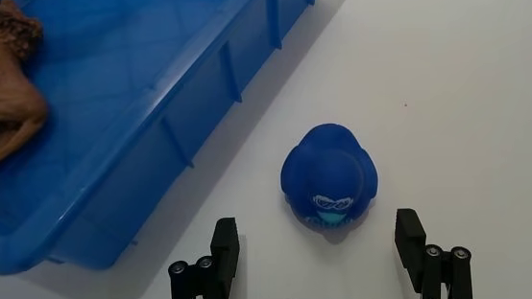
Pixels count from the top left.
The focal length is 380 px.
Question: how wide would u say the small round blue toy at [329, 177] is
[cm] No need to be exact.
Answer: 5

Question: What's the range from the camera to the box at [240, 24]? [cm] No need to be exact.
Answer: 17

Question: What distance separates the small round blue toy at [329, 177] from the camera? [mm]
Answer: 163

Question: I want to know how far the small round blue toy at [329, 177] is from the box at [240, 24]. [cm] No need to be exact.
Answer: 8

